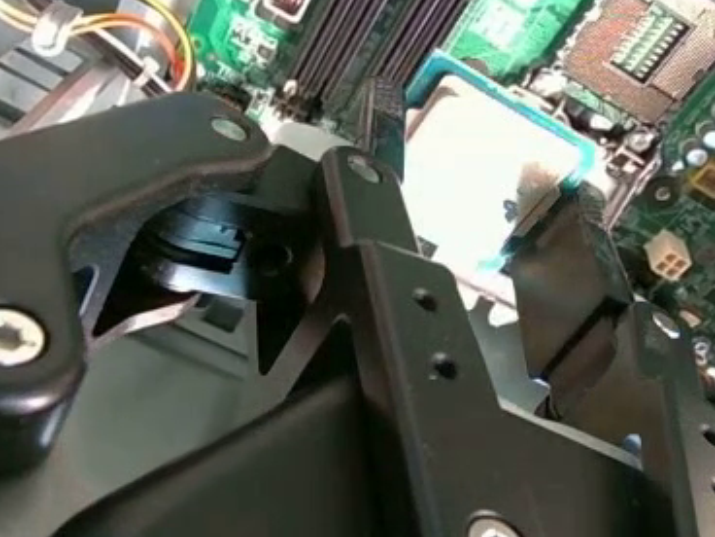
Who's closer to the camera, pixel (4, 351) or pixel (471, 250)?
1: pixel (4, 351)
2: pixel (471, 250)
1
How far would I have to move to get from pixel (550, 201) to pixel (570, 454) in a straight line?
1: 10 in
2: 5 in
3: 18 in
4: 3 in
4
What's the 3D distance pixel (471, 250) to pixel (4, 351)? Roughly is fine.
4 in.
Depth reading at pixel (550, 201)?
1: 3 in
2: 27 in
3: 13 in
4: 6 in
4
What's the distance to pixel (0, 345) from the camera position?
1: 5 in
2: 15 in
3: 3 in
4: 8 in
3
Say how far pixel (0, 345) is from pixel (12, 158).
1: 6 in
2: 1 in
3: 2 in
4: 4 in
2
